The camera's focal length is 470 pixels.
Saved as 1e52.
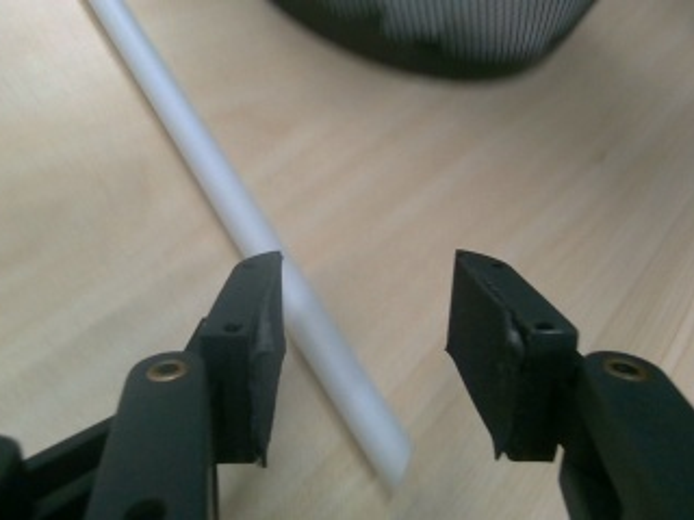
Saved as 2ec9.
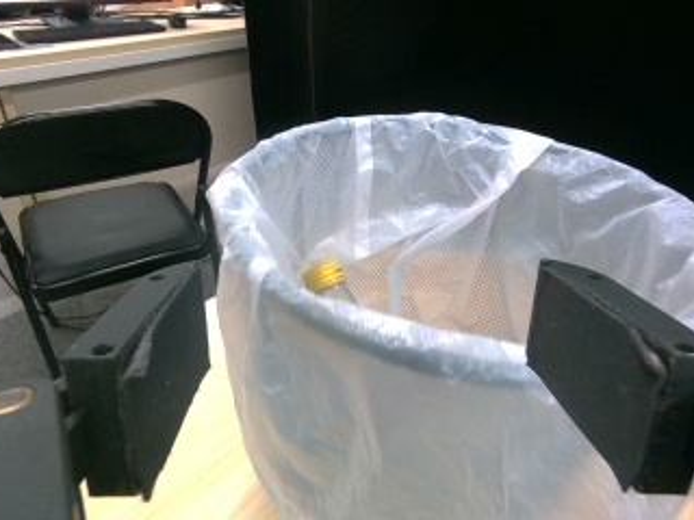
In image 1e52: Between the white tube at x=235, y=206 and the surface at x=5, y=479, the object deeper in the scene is the white tube at x=235, y=206.
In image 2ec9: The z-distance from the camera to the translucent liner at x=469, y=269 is 14 inches.
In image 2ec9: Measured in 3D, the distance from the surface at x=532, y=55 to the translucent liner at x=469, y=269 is 40 inches.
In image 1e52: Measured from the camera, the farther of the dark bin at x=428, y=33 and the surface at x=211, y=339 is the dark bin at x=428, y=33.
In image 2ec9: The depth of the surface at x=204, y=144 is 39 inches.
